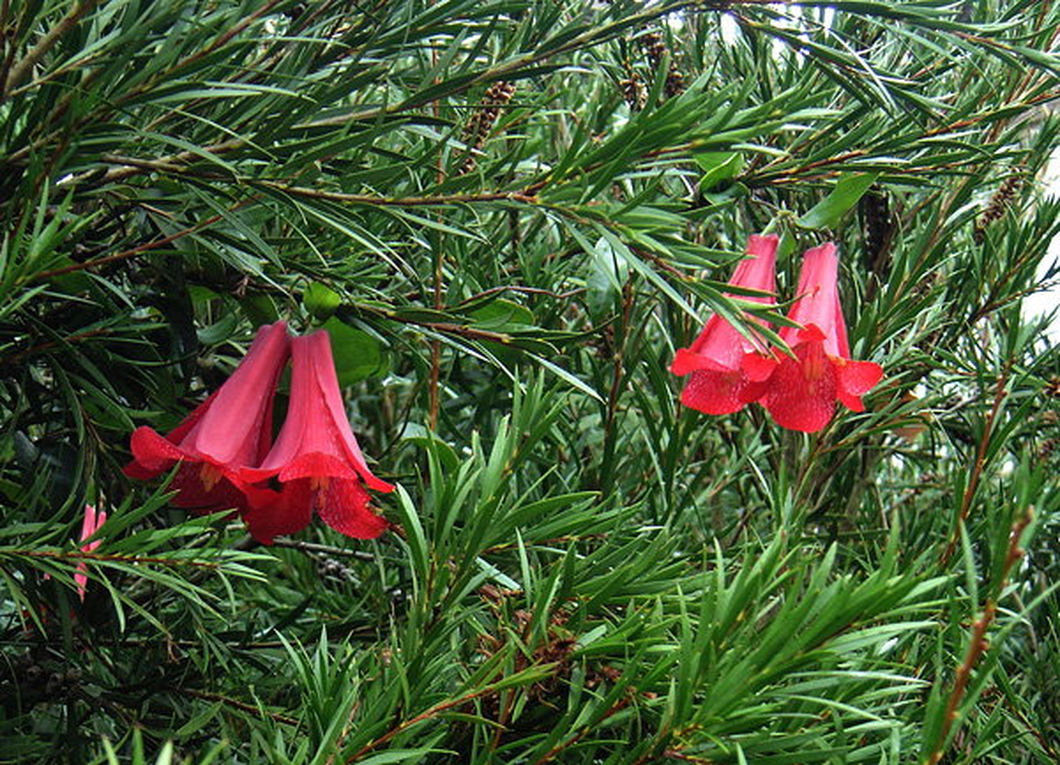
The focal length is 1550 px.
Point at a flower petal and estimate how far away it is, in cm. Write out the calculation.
Location: (802, 391)
Opposite edges: (794, 430), (813, 343)
Apparent size = sqrt((813 - 794)^2 + (430 - 343)^2) = 89 px
True size: about 3.8 cm
Depth = focal length * true size / apparent size = 1550 * 3.8 / 89 = 66.2 cm
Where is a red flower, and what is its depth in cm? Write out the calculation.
Location: (315, 456)
Opposite edges: (313, 333), (324, 522)
Apparent size = sqrt((324 - 313)^2 + (522 - 333)^2) = 189 px
True size: about 7.4 cm
Depth = focal length * true size / apparent size = 1550 * 7.4 / 189 = 60.7 cm
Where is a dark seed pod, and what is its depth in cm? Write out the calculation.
Location: (484, 121)
Opposite edges: (458, 174), (504, 83)
Apparent size = sqrt((504 - 458)^2 + (174 - 83)^2) = 102 px
True size: about 4.5 cm
Depth = focal length * true size / apparent size = 1550 * 4.5 / 102 = 68.4 cm
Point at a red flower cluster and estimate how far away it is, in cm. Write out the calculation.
Location: (249, 453)
Opposite edges: (133, 435), (391, 488)
Apparent size = sqrt((391 - 133)^2 + (488 - 435)^2) = 263 px
True size: about 10.2 cm
Depth = focal length * true size / apparent size = 1550 * 10.2 / 263 = 60.1 cm
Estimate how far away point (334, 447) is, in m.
0.596
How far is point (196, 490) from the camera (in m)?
0.613
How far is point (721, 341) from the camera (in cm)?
67.4
